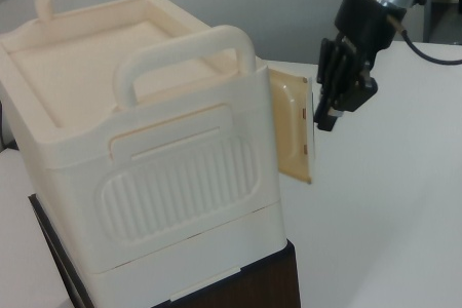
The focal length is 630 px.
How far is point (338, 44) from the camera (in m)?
0.777
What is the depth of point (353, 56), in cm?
75.5
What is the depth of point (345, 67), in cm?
76.4
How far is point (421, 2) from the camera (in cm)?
72.1
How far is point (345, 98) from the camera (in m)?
0.760
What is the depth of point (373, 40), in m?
0.732
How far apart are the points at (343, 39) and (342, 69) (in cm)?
4.5
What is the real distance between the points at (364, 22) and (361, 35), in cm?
1.6
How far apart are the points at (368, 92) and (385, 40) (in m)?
0.064
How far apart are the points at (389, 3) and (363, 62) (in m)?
0.072
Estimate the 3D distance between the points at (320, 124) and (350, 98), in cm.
7.3
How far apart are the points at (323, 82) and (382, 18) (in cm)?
12.5
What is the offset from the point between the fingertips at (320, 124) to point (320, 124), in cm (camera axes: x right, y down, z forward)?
0.0, 0.2, -1.7
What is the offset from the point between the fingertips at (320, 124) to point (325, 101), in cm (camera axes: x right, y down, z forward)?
0.7, -2.9, -1.1
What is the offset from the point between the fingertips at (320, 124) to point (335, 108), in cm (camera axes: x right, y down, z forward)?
1.8, -1.6, -3.7
